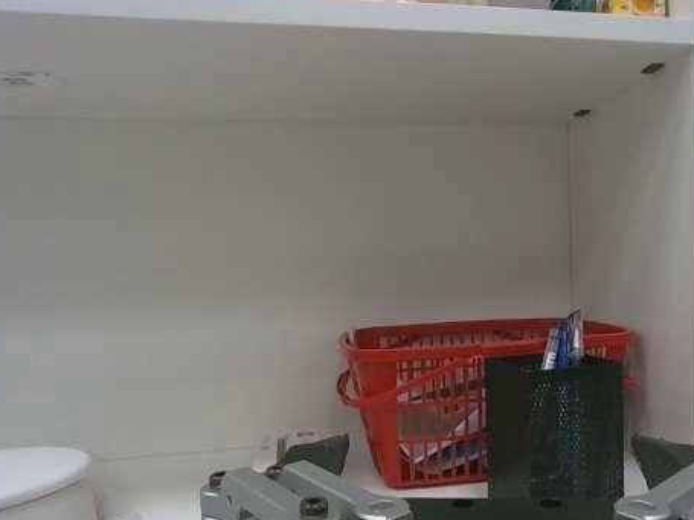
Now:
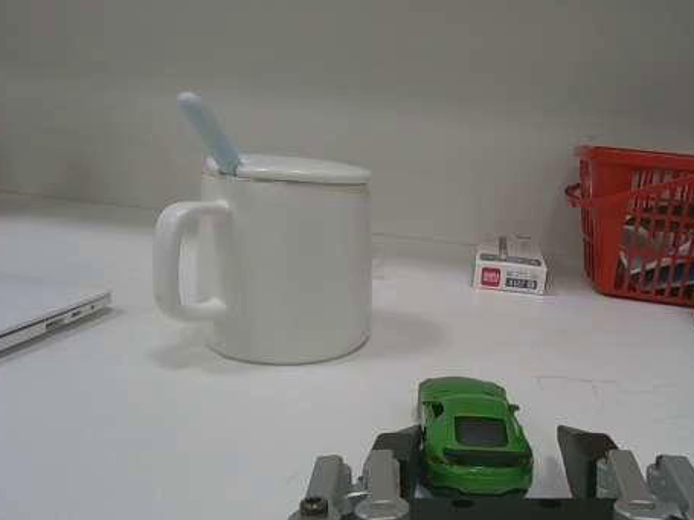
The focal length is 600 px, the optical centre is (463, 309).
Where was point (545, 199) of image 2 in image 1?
[321, 387]
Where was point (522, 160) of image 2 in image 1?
[290, 353]
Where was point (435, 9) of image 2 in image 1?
[172, 219]
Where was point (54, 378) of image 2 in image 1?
out of view
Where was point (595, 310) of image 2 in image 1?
hidden
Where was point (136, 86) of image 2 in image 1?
out of view
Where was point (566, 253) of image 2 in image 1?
[354, 437]
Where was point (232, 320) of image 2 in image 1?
out of view
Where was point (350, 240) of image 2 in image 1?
out of view
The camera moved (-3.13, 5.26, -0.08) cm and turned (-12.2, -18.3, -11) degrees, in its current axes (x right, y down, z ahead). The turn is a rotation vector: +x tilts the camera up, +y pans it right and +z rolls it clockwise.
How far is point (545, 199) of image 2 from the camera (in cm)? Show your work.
In image 1: (321, 387)
Lens distortion: small
Corrected for the turn = (321, 387) rotated by (12.2, 18.3, 11) degrees = (515, 249)
Shift in y = 249 − 199 = 50 px
Pixels from centre = 249 − 309 = -60 px
Depth = (focal length × move down − pixels from centre × move ahead) / shift = (600 × 5.26 − (-60) × (-0.08)) / 50 = (3156 − 4.8) / 50 = 3151.2 / 50 = 63.0 cm
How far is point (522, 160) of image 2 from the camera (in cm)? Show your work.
In image 1: (290, 353)
Lens distortion: small
Corrected for the turn = (290, 353) rotated by (12.2, 18.3, 11) degrees = (492, 210)
Shift in y = 210 − 160 = 50 px
Pixels from centre = 210 − 309 = -99 px
Depth = (focal length × move down − pixels from centre × move ahead) / shift = (600 × 5.26 − (-99) × (-0.08)) / 50 = (3156 − 7.92) / 50 = 3148.08 / 50 = 63.0 cm
